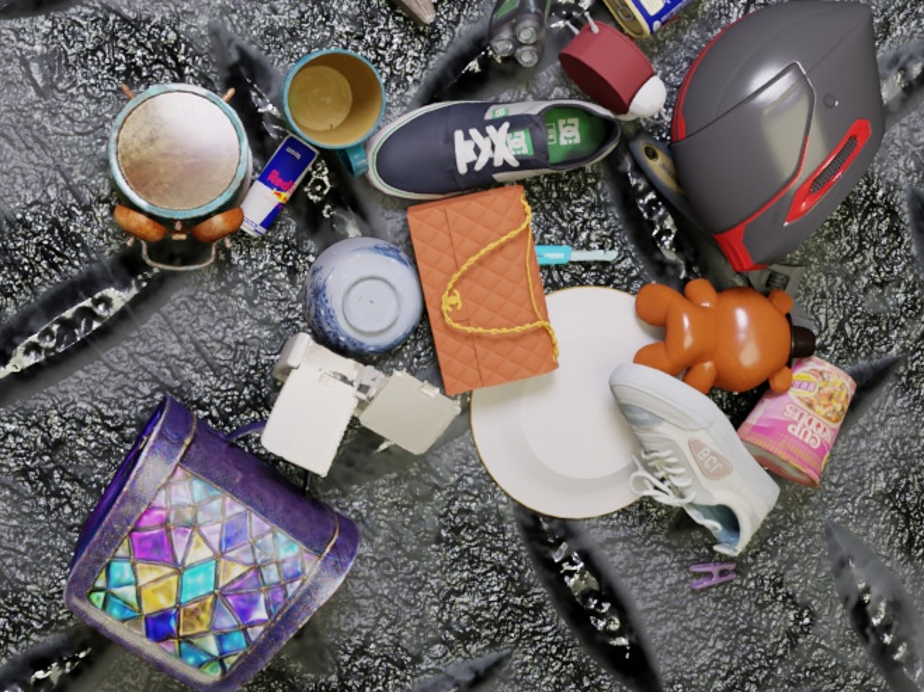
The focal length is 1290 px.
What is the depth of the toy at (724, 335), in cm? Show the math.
Opposite edges: (639, 349), (813, 353)
True size ≈ 16.6 cm
Size in the image = √((813 − 639)² + (353 − 349)²) = 174 px
Depth = focal length × true size / size in the image = 1290 × 16.6 / 174 = 123.1 cm
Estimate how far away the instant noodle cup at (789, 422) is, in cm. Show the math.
Opposite edges: (822, 359), (772, 472)
True size ≈ 12.2 cm
Size in the image = √((822 − 772)² + (472 − 359)²) = 124 px
Depth = focal length × true size / size in the image = 1290 × 12.2 / 124 = 126.9 cm
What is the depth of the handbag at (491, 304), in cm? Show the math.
Opposite edges: (467, 194), (507, 383)
True size ≈ 17.6 cm
Size in the image = √((507 − 467)² + (383 − 194)²) = 193 px
Depth = focal length × true size / size in the image = 1290 × 17.6 / 193 = 117.6 cm
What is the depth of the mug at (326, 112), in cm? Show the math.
Opposite edges: (349, 51), (349, 173)
True size ≈ 10.5 cm
Size in the image = 173 − 51 = 122 px
Depth = focal length × true size / size in the image = 1290 × 10.5 / 122 = 111.0 cm
